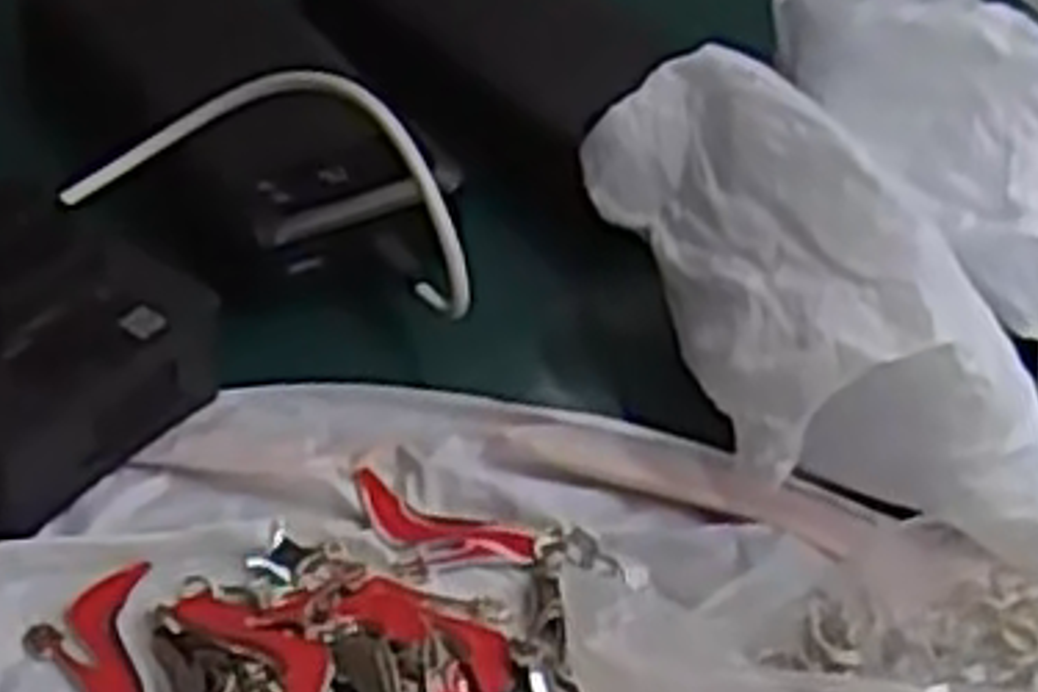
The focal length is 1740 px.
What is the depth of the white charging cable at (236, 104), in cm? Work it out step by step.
Opposite edges: (62, 189), (472, 308)
Actual size ≈ 10.9 cm
Size in pixels = √((472 − 62)² + (308 − 189)²) = 427 px
Distance from the camera = focal length × actual size ÷ size in pixels = 1740 × 10.9 ÷ 427 = 44.4 cm
